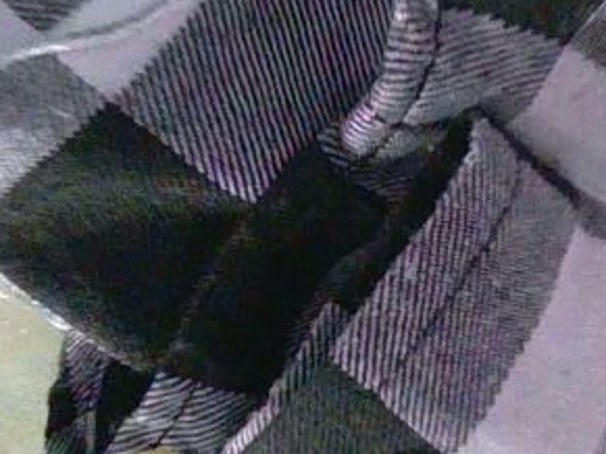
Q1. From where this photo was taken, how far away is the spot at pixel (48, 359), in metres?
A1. 0.148 m

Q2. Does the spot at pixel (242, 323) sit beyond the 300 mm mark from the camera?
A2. no

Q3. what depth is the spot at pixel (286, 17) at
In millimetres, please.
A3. 112 mm

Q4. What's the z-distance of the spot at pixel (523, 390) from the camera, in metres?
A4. 0.109 m

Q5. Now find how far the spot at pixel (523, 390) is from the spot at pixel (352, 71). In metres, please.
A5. 0.050 m

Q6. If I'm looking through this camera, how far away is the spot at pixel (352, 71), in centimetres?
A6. 11.4 cm

